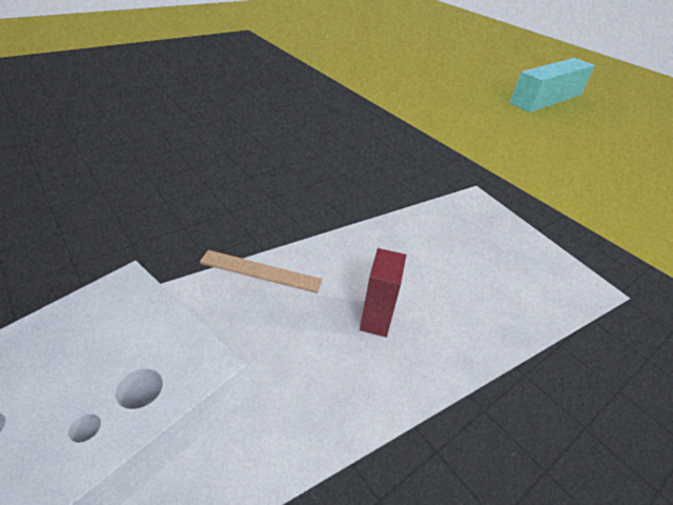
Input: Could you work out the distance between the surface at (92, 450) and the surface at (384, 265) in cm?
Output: 24
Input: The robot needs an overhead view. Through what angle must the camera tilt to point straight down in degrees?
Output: 47
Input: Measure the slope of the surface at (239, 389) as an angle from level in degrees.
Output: 90
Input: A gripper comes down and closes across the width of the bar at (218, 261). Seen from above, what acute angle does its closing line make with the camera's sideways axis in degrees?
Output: 79
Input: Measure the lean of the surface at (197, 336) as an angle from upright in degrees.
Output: 90
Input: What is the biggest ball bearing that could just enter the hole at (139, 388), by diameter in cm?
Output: 3
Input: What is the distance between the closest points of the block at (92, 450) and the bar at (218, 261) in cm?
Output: 6
